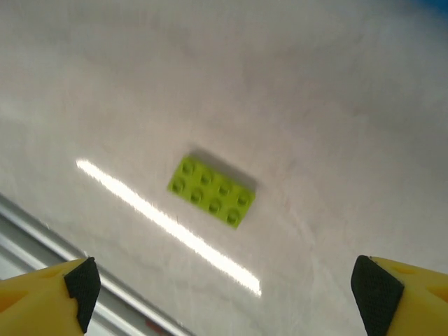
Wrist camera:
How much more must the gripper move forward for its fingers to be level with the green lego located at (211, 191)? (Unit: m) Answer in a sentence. The approach-axis offset between the TCP and the green lego located at (211, 191) is 0.114 meters.
